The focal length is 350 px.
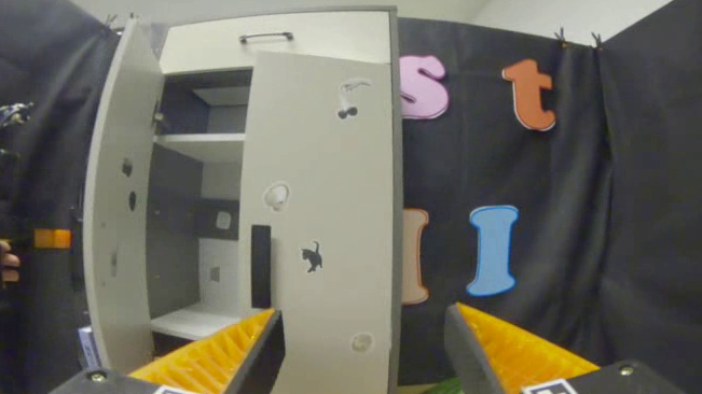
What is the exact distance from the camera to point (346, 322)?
58.0 cm

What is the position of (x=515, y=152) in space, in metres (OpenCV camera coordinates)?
(0.505, -0.148, 0.964)

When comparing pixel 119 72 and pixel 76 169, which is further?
pixel 76 169

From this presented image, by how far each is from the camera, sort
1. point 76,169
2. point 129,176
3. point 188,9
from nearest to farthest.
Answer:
point 129,176 < point 76,169 < point 188,9

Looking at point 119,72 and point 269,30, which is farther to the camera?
point 269,30

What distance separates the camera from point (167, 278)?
2.300 ft

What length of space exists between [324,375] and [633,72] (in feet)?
4.34

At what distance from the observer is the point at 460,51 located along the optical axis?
993mm

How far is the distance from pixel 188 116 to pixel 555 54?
4.028ft

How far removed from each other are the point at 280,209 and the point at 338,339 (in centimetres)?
28.5

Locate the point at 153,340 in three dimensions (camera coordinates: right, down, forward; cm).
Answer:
(-41.9, 35.8, 59.4)

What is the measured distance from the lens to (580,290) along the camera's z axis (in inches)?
37.04

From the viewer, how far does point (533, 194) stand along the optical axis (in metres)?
0.96

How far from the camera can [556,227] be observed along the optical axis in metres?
0.94

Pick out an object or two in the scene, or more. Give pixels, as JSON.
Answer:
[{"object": "cabinet", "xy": [238, 203]}]

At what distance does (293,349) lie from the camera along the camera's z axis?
22.59 inches

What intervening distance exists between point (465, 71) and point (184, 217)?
0.95 m

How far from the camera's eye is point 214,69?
631mm
